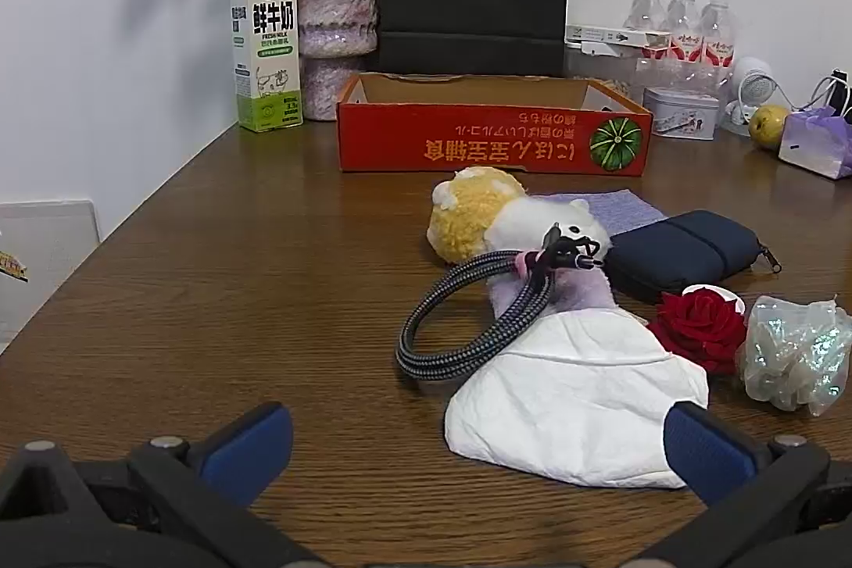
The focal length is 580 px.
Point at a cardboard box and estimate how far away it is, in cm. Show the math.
Location: (396, 124)
Endpoints: (337, 121), (650, 127)
Apparent span = √((650 − 337)² + (127 − 121)²) = 313 px
Physical span ≈ 31.7 cm
Distance from the camera = focal length × physical span / apparent span = 580 × 31.7 / 313 = 58.7 cm
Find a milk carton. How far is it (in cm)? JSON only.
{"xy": [262, 5], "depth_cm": 65.2}
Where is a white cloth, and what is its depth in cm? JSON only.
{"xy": [574, 403], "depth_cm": 24.0}
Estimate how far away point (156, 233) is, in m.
0.43
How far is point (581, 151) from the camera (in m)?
0.59
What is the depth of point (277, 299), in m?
0.35
